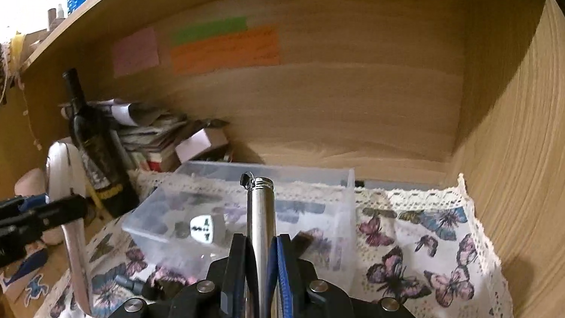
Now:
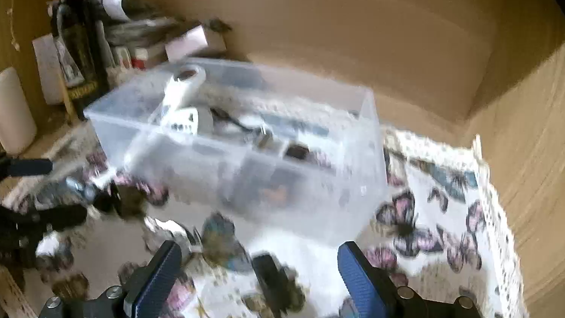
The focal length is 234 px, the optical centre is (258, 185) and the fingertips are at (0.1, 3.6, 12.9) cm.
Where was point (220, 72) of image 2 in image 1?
[226, 171]
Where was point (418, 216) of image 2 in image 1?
[406, 267]
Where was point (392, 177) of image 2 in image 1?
[382, 238]
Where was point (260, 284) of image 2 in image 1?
out of view
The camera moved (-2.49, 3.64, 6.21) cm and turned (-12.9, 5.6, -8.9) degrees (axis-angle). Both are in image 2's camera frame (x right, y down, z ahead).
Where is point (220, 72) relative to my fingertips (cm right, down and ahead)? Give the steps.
Match in image 1: (226, 171)
Lens distortion: too large to triangulate
Depth ≈ 27.4 cm
Right of the camera ≈ -4.9 cm
Down from the camera ≈ -14.7 cm
Offset = (right, down, depth) - fingertips = (-4.9, -14.7, 27.4) - (0.1, 3.6, 12.9) = (-5.0, -18.3, 14.5) cm
Is that point where the fingertips would close? no
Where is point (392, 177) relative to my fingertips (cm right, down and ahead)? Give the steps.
Match in image 1: (382, 238)
Lens distortion: large, but it has little effect on this depth
Without the rotation = (382, 238) rotated by (12.9, -5.6, 8.9) degrees = (346, 199)
Parallax in x = 346 - 392 = -46 px
Pixels from centre = 346 - 258 = 88 px
Depth = (focal length × move right - pixels from centre × move ahead) / parallax = (234 × (-2.49) - 88 × 6.21) / (-46) = (-582.66 - 546.48) / (-46) = -1129.14 / (-46) = 24.5 cm
Right of the camera ≈ 15.8 cm
Down from the camera ≈ -1.0 cm
Offset = (right, down, depth) - fingertips = (15.8, -1.0, 24.5) - (0.1, 3.6, 12.9) = (15.7, -4.6, 11.6) cm
Is that point where the fingertips would close? no
